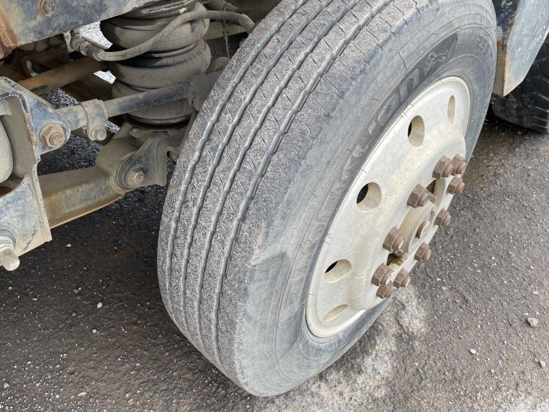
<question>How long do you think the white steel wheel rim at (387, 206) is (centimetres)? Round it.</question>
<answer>62 cm</answer>
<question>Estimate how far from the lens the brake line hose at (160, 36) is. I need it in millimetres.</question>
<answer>1897 mm</answer>
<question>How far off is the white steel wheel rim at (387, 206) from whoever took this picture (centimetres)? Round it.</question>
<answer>181 cm</answer>
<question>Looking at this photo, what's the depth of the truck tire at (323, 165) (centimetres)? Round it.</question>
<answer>160 cm</answer>
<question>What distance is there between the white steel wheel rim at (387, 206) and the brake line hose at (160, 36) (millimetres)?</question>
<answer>613 mm</answer>
